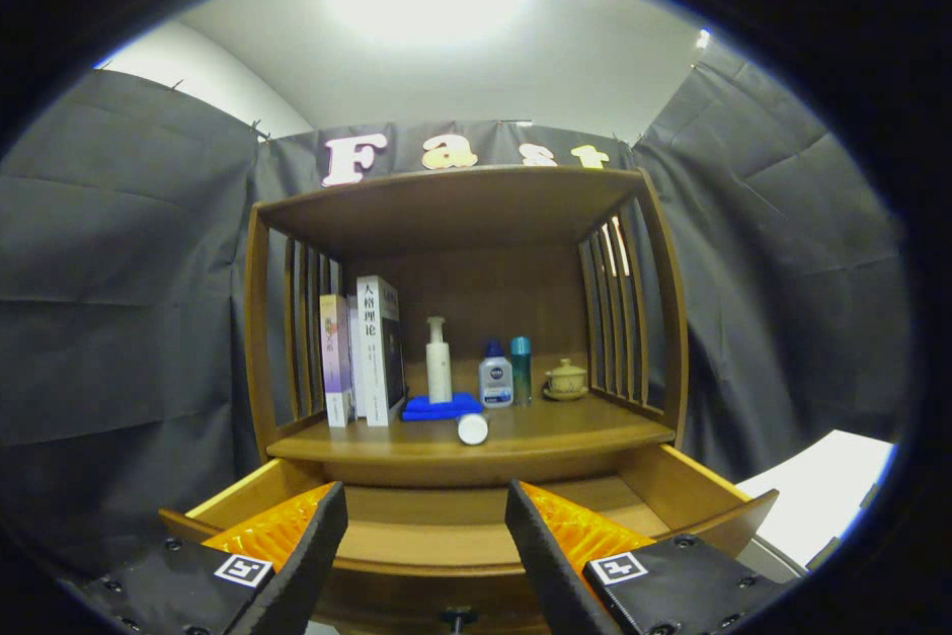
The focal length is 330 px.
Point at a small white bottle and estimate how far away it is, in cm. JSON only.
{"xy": [492, 370], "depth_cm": 58.0}
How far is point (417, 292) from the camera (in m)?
0.702
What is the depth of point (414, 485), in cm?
47.6
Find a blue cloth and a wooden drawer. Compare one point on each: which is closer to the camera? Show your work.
Blue cloth: pixel (461, 405), depth ≈ 54.3 cm
Wooden drawer: pixel (420, 534), depth ≈ 34.8 cm
Comparison: 34.8 < 54.3
Closer: wooden drawer
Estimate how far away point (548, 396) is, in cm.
64.6
